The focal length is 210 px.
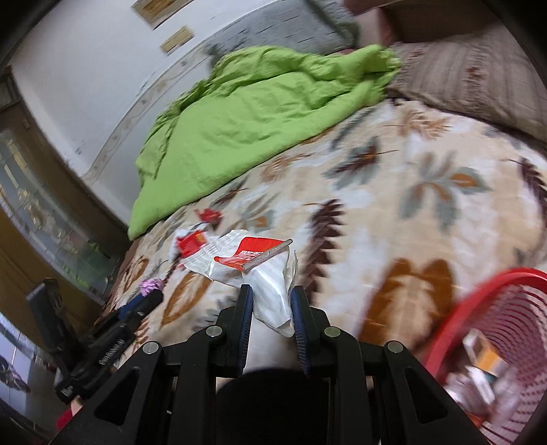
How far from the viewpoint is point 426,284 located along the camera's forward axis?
6.42 inches

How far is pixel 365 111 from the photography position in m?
0.486

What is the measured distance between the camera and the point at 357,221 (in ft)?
0.853

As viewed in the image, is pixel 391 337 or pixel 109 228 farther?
pixel 109 228

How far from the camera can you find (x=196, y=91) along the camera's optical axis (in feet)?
2.449

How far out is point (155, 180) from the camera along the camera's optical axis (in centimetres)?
75.4

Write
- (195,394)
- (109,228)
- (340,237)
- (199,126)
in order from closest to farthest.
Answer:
(195,394) < (340,237) < (199,126) < (109,228)

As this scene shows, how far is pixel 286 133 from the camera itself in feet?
1.873

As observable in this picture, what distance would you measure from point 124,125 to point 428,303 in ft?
4.647

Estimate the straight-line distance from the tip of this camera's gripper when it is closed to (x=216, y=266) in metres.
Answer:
0.046

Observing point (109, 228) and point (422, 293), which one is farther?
point (109, 228)

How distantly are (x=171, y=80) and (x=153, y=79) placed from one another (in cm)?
11.2

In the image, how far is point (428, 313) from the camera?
5.92 inches

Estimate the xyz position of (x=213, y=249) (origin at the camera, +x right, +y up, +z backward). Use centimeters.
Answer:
(-4.8, -1.1, -17.4)

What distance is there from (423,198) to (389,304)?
14.5 centimetres

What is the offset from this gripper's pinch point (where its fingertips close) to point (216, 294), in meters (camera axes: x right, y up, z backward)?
(-0.087, -0.056, -0.193)

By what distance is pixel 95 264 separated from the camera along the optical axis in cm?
92.2

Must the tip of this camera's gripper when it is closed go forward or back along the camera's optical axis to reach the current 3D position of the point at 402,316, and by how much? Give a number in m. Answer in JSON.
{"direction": "forward", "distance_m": 0.034}

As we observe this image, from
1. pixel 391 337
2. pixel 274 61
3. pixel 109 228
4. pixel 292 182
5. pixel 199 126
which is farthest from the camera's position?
pixel 109 228

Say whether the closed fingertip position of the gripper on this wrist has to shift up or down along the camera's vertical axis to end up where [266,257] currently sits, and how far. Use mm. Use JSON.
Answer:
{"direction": "up", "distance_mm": 23}

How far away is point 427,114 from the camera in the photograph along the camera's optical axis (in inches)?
12.13

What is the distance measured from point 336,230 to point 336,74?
0.545 meters

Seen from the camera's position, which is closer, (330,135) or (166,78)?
(330,135)

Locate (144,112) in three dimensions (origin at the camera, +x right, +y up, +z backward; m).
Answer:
(-0.684, 0.677, -0.849)

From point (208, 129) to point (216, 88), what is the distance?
0.281 m

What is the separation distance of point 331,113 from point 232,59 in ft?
1.648

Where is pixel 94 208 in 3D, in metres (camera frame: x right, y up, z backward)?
(-1.153, 0.185, -1.017)
